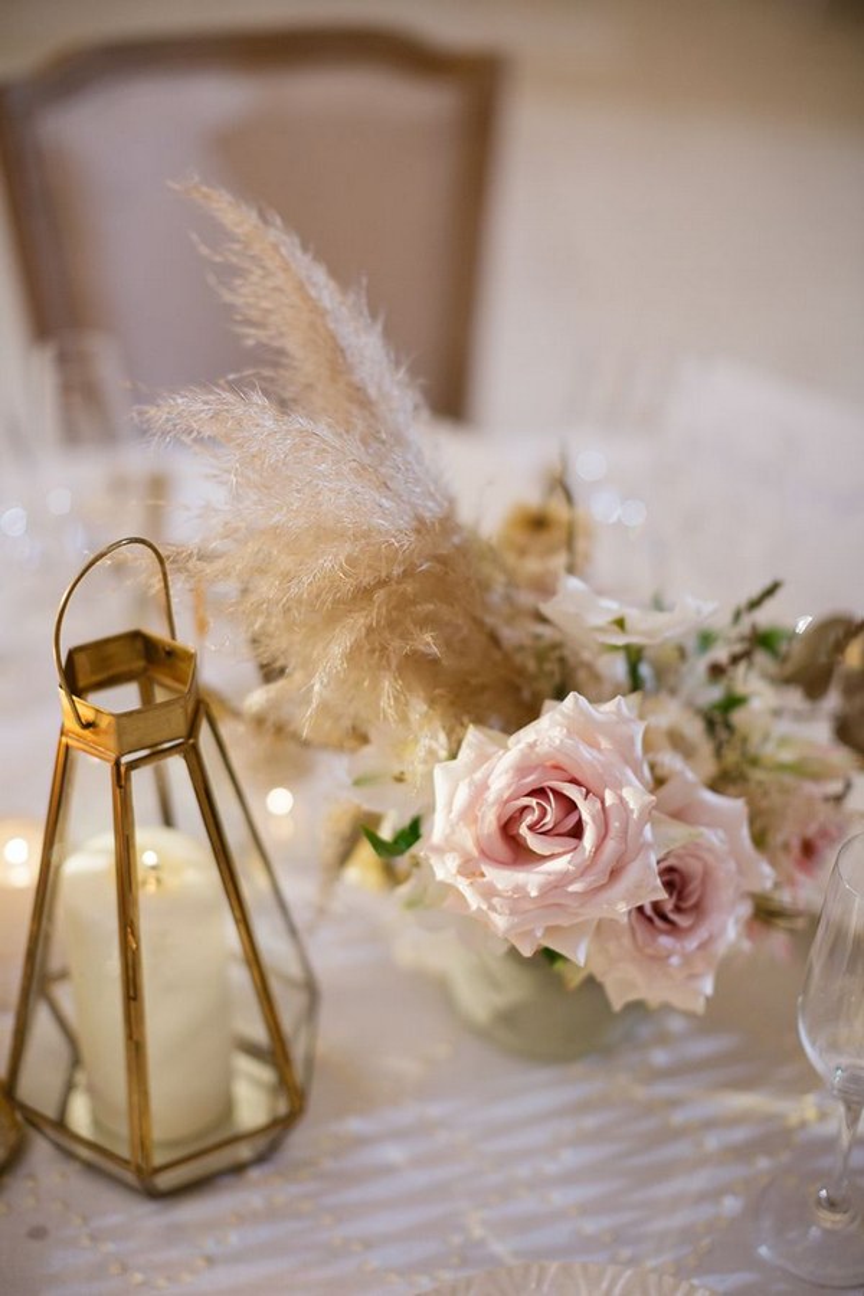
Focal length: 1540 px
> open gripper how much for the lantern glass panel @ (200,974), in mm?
66
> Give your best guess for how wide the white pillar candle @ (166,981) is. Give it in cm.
6.5
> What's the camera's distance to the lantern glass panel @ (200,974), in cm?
65.2
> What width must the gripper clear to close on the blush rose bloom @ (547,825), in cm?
8.9
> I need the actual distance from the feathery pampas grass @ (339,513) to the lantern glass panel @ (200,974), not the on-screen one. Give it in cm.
21.3
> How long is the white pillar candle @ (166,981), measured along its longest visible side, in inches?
5.2
